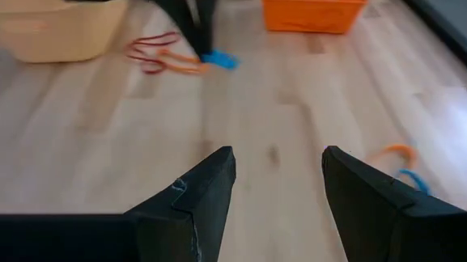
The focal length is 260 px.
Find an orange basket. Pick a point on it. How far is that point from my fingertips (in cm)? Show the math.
Where the fingertips would meet: at (283, 160), depth ≈ 10.9 cm
Orange basket: at (322, 2), depth ≈ 36.1 cm
Ahead = object depth - fingertip depth = 36.1 - 10.9 = 25.2 cm
Right of the fingertips ≈ 7.9 cm
Down from the fingertips ≈ -17.4 cm
Straight-line distance = √(ahead² + right² + down²) = √(25.2² + 7.9² + (-17.4)²) = 31.6 cm
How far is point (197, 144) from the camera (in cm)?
26.2
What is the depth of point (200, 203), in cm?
6.2
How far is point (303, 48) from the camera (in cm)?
37.6
